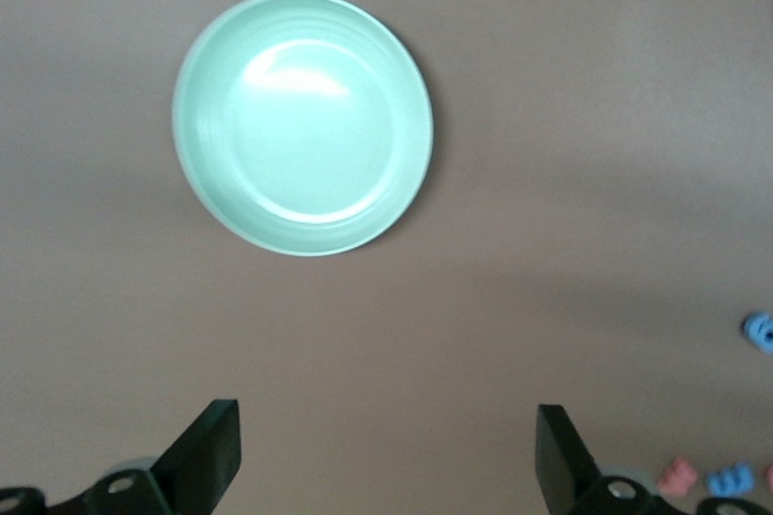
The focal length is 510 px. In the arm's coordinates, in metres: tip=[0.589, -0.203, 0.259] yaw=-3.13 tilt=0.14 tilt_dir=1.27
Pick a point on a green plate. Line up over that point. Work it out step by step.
Green plate: pixel (302, 105)
Where the gripper would land: (421, 240)
Gap right in the image ≈ -0.093 m
Gap up in the image ≈ 0.114 m
Image right, in the arm's axes = (cos(yaw), sin(yaw)) = (cos(-3.13), sin(-3.13)) = (-1.000, -0.012)
Image up, in the arm's axes = (-sin(yaw), cos(yaw)) = (0.012, -1.000)
Move = gap right × image right + gap up × image up = -0.093 × (-1.000, -0.012) + 0.114 × (0.012, -1.000) = (0.094, -0.113) m
New position = tip + move = (0.589, -0.203) + (0.094, -0.113) = (0.683, -0.316) m
Length of the move = √(0.094² + (-0.113)²) = 0.147 m
Lined up already (within 0.02 m)? 0.147 ≥ 0.02, so no
